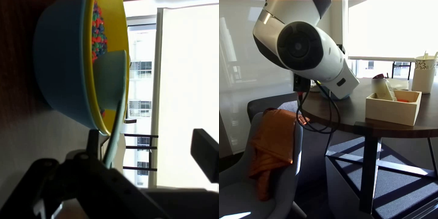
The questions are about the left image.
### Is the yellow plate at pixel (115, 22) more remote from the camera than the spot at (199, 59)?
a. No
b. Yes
a.

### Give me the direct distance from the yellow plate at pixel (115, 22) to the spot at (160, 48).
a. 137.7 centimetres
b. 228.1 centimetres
a.

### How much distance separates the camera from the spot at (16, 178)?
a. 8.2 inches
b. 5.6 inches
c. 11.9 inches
a.

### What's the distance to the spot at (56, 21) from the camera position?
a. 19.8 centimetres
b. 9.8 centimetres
a.

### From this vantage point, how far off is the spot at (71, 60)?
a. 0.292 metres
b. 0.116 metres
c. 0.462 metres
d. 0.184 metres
d.

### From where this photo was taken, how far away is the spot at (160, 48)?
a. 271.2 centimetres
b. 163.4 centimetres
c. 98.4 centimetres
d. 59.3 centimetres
b.

